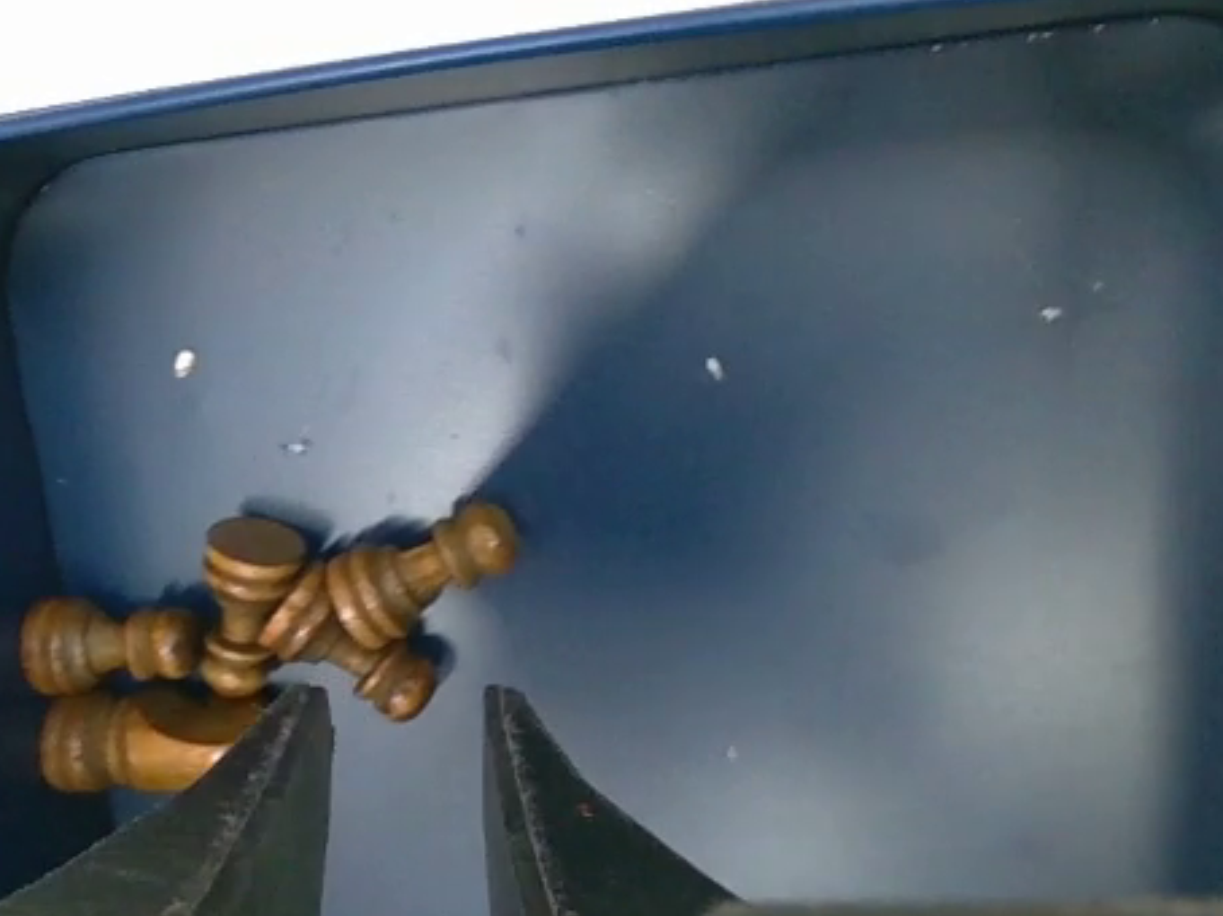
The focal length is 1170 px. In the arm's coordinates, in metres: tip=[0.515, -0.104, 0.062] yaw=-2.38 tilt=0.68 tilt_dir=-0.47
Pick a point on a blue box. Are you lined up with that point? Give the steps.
Blue box: pixel (976, 321)
Where the gripper would land if lowered straight down: (473, 630)
Offset right in the image ≈ 0.069 m
Offset up in the image ≈ 0.049 m
Image right, in the arm's axes = (cos(yaw), sin(yaw)) = (cos(-2.38), sin(-2.38)) = (-0.724, -0.690)
Image up, in the arm's axes = (-sin(yaw), cos(yaw)) = (0.690, -0.724)
Move = offset right × image right + offset up × image up = 0.069 × (-0.724, -0.690) + 0.049 × (0.690, -0.724) = (-0.016, -0.083) m
Target = tip + move = (0.515, -0.104) + (-0.016, -0.083) = (0.499, -0.187) m
Length of the move = √((-0.016)² + (-0.083)²) = 0.085 m
Lined up (within 0.02 m)? 0.085 ≥ 0.02, so no
